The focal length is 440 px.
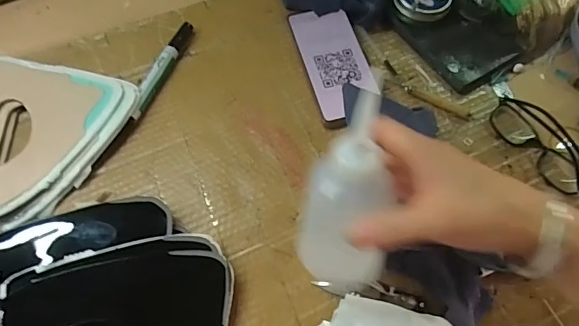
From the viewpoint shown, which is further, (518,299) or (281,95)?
(281,95)

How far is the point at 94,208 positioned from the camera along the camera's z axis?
42.0cm

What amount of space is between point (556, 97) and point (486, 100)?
4.10 inches

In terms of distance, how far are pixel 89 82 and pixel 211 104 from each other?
132mm

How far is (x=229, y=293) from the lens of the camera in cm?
38.9

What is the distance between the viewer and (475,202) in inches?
9.73

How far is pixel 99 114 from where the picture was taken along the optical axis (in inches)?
18.32

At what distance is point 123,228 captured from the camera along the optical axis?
408 millimetres

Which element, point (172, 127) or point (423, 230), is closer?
point (423, 230)

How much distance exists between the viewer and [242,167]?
17.90 inches

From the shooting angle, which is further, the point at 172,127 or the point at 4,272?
the point at 172,127

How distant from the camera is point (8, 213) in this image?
16.82 inches

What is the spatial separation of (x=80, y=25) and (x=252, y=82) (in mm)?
230

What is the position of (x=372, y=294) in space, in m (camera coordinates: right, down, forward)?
(0.076, 0.121, 0.395)

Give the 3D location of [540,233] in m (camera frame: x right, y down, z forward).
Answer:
(0.144, 0.040, 0.244)

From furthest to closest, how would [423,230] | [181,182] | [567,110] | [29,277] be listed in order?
[567,110] → [181,182] → [29,277] → [423,230]

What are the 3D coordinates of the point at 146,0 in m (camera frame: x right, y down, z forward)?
(-0.186, -0.210, 0.576)

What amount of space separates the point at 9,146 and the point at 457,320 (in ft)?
1.565

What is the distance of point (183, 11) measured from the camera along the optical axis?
0.556m

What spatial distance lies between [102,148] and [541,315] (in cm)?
45.6

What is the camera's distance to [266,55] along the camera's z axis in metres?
0.531

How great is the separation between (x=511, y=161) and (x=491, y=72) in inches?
4.44

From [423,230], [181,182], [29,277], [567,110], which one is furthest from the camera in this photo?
[567,110]
